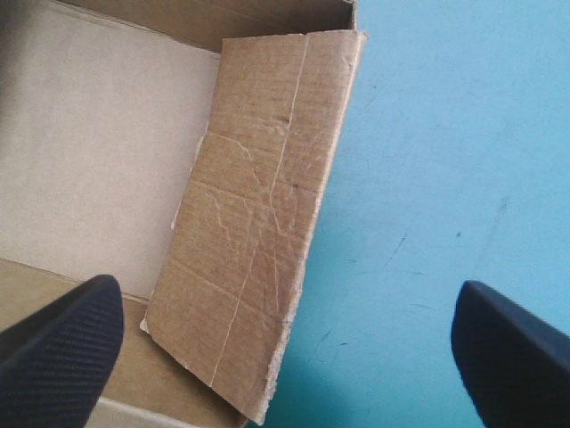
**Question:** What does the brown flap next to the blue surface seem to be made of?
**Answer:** It seems to be made of cardboard.

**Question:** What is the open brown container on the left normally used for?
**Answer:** It is normally used for storing or shipping things.

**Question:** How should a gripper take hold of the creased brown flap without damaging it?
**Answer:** Pinch its edge gently, without crushing it.

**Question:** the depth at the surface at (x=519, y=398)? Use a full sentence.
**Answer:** The camera is separated from the surface at (x=519, y=398) by 9.2 cm.

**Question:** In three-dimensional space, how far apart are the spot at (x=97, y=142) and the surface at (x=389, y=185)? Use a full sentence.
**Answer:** The distance separating the spot at (x=97, y=142) and the surface at (x=389, y=185) is roughly 19.5 cm.

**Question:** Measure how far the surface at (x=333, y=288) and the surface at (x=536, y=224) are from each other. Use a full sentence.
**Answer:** The straight-line distance between the surface at (x=333, y=288) and the surface at (x=536, y=224) is 14.6 cm.

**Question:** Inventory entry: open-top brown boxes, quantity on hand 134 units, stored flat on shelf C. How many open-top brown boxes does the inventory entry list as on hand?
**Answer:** The entry lists 134 units on hand.

